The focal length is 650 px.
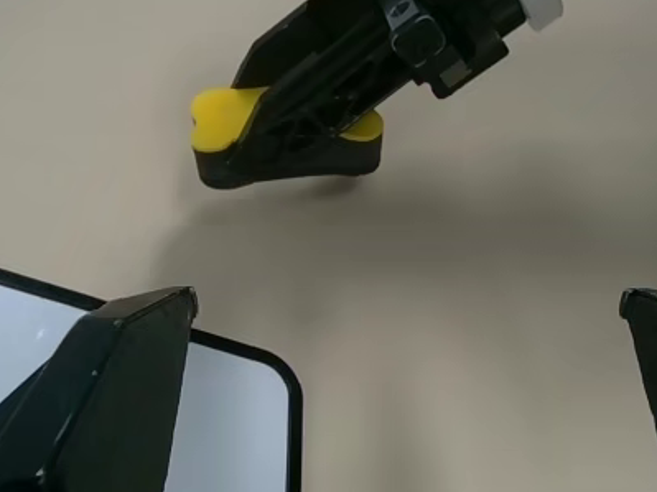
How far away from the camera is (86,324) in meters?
0.078

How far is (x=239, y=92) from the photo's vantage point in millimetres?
238

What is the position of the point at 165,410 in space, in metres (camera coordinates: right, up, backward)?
(-0.023, -0.023, -0.092)

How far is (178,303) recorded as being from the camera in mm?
100

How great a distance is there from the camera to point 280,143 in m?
0.222

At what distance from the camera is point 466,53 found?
19.5 cm

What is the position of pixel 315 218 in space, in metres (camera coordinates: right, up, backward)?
(-0.005, 0.012, -0.275)

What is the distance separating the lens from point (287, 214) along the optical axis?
0.911 feet

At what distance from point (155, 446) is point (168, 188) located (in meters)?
0.227

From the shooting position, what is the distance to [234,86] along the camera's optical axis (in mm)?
241

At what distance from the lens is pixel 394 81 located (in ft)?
0.684

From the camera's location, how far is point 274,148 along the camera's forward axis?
223 millimetres

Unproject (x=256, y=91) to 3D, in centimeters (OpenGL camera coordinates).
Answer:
(-2.6, 5.6, -23.7)

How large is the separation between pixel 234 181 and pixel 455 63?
0.087 meters

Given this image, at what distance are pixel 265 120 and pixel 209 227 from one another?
3.02 inches
